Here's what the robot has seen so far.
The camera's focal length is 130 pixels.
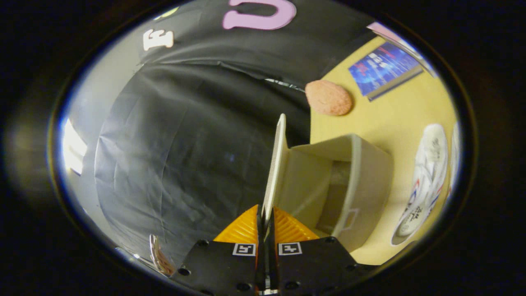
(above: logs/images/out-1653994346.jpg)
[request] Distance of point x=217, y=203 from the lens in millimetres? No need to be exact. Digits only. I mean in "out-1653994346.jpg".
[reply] 536
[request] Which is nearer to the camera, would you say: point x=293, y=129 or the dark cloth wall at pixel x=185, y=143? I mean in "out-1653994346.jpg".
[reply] dark cloth wall at pixel x=185, y=143
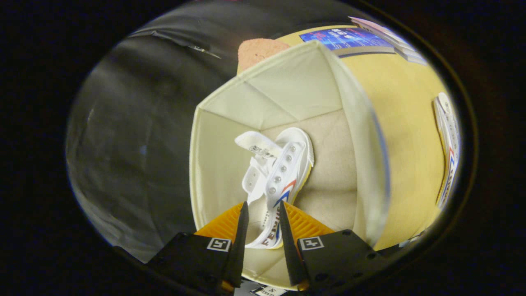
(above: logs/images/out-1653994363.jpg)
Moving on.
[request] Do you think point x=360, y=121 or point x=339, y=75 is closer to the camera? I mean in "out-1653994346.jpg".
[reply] point x=360, y=121
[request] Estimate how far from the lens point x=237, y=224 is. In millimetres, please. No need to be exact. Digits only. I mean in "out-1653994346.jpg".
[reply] 94
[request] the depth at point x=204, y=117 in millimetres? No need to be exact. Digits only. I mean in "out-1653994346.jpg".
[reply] 579
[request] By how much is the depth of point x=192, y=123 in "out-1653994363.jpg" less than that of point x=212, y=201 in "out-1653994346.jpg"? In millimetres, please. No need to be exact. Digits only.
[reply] 117
